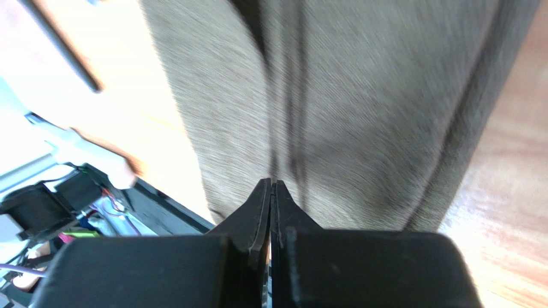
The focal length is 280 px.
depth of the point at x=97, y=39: 21.9 cm.
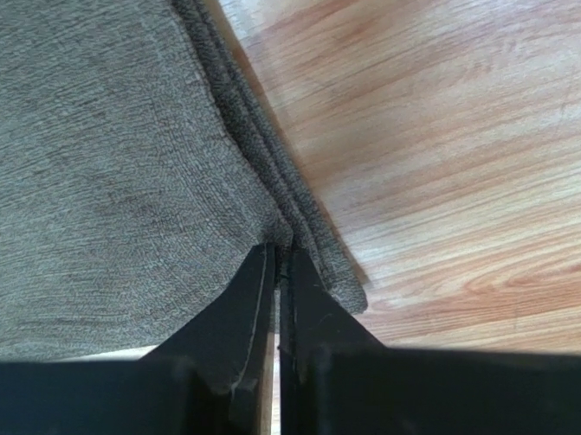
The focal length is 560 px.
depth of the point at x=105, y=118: 13.3 cm.
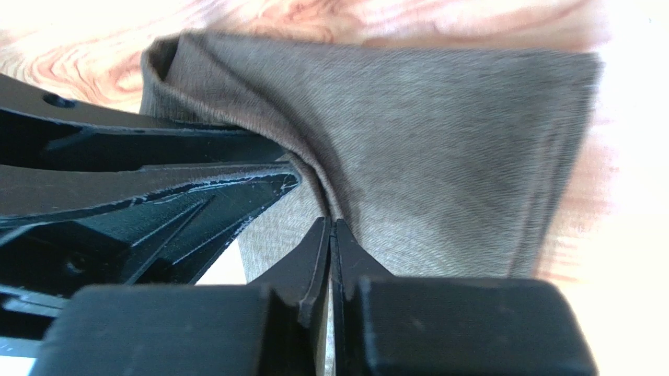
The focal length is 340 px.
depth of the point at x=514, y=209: 12.6 cm.
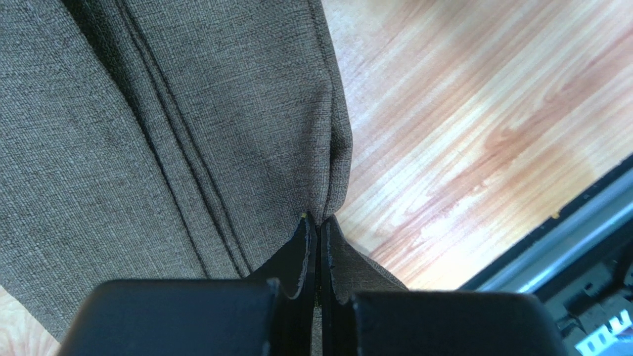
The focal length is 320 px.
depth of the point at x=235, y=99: 13.0 cm.
